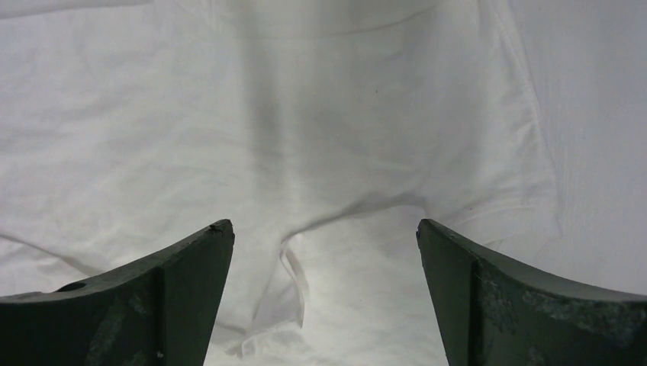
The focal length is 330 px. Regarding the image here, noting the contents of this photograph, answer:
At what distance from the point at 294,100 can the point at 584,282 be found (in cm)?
23.7

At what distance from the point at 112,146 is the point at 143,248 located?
0.287 ft

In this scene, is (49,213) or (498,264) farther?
(49,213)

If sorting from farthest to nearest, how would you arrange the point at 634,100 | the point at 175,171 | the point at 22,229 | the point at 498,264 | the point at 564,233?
1. the point at 22,229
2. the point at 175,171
3. the point at 564,233
4. the point at 634,100
5. the point at 498,264

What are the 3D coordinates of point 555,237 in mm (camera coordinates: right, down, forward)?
(155, 34, 218)

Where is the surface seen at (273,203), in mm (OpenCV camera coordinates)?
(-39, 12, 244)

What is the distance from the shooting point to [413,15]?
19.7 centimetres

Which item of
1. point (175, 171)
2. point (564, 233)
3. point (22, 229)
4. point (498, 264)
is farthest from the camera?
point (22, 229)

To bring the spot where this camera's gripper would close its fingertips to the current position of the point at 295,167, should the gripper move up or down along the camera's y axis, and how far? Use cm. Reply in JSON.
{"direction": "up", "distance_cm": 3.3}

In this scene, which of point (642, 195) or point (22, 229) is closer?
point (642, 195)

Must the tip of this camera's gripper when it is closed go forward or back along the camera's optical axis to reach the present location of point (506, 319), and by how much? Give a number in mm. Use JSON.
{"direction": "back", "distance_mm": 74}

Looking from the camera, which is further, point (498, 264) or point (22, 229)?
point (22, 229)

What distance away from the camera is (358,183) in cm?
23.0

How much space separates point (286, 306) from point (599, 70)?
0.880 ft

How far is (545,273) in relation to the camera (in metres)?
0.082

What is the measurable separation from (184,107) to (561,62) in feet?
0.808

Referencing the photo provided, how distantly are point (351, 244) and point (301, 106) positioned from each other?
10.6 centimetres

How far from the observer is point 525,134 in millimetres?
204

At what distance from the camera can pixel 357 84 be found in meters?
0.212

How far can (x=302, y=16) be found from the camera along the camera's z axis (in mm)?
206

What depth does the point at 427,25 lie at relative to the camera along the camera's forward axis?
0.197 metres

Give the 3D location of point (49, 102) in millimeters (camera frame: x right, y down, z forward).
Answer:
(-217, -67, 252)

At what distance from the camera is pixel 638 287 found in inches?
8.56

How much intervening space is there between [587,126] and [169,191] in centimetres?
29.2

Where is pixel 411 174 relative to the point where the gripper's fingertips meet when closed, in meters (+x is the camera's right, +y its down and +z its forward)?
(0.059, -0.027, 0.073)

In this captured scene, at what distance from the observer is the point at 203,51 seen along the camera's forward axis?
0.222 meters

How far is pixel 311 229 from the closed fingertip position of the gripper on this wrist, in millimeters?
98
